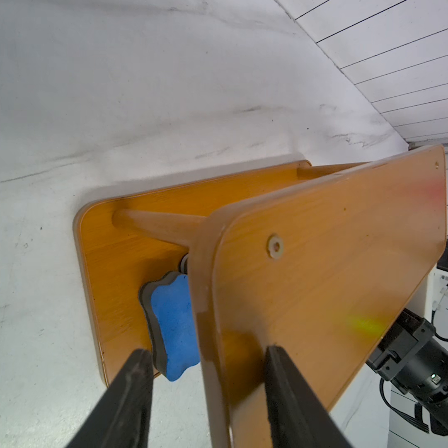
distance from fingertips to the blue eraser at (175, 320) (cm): 11.6
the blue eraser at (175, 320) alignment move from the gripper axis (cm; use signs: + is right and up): [-1.8, -7.8]
